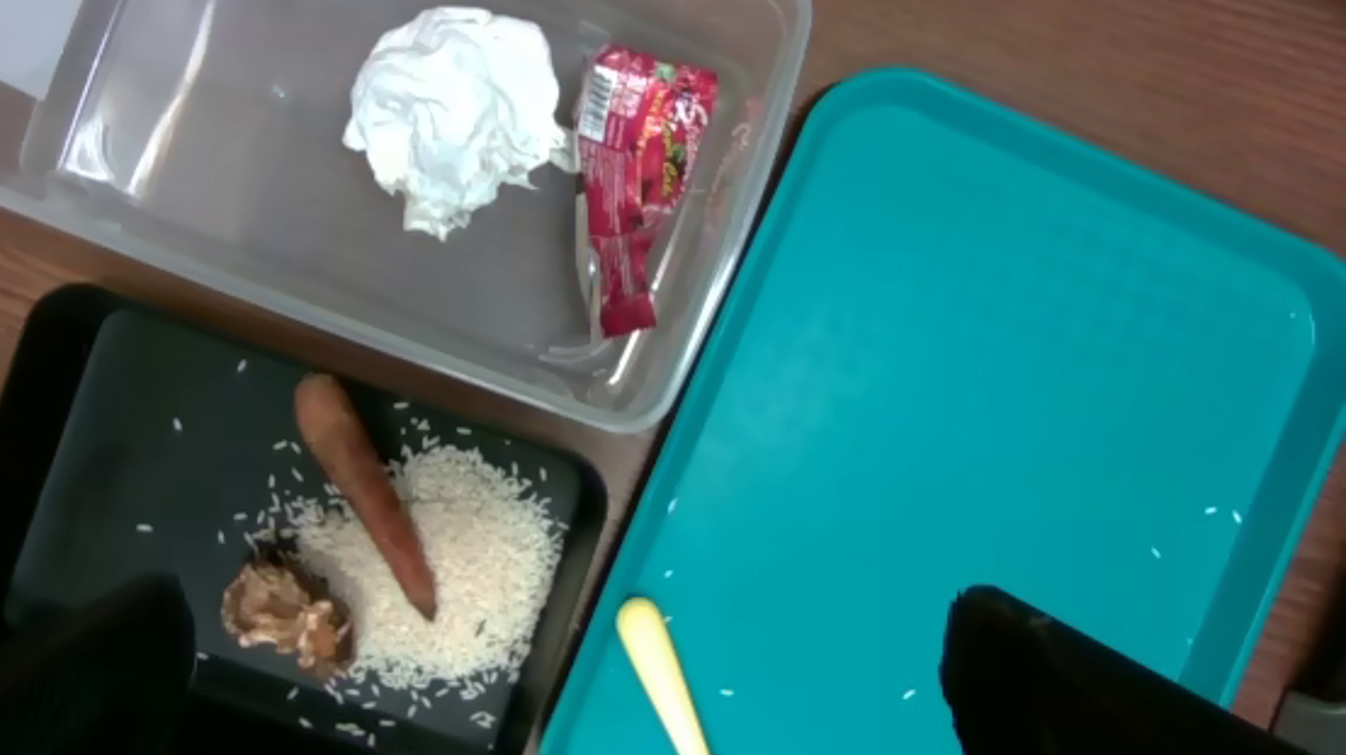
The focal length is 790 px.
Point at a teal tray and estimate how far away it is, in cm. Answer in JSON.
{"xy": [1014, 399], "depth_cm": 39.7}
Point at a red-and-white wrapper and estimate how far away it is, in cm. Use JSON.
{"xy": [647, 100], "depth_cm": 36.5}
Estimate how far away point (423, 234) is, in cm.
38.6
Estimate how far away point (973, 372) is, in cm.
39.6
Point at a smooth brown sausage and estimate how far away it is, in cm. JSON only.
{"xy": [329, 418], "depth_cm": 35.9}
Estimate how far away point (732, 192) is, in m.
0.309
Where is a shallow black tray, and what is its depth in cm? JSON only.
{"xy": [91, 469], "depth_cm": 38.1}
